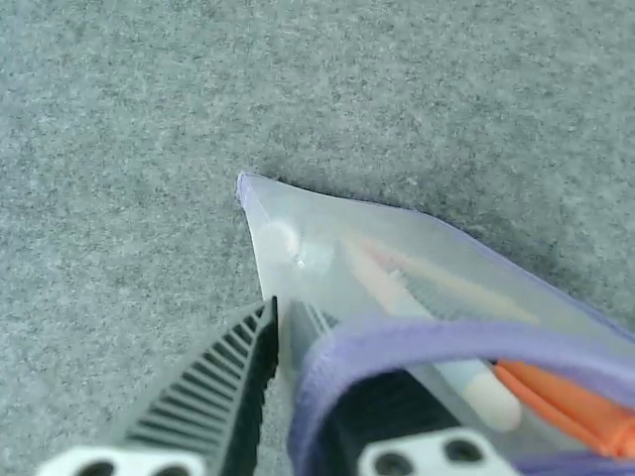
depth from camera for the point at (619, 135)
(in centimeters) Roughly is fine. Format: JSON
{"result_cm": 32}

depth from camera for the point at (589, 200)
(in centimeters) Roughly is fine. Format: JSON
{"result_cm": 31}

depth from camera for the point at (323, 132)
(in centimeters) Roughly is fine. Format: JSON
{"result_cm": 31}

